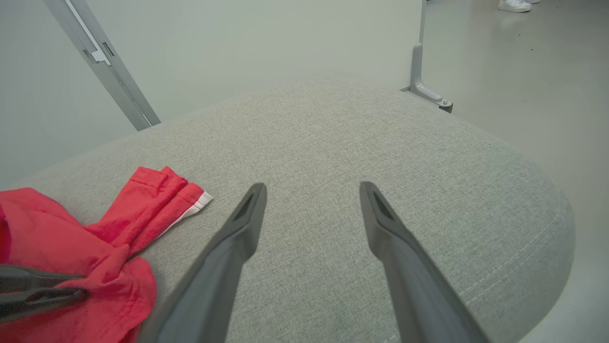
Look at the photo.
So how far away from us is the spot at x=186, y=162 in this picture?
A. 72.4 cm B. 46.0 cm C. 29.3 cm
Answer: C
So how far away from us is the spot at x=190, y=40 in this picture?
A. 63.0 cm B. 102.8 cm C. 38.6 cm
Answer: A
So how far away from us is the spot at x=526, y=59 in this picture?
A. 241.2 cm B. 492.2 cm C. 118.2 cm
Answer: C
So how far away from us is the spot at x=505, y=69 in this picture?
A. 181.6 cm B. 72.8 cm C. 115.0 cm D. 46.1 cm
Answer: C
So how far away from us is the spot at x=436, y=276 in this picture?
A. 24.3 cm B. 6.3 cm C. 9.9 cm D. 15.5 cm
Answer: B
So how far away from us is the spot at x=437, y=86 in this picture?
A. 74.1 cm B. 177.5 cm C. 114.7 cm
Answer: C
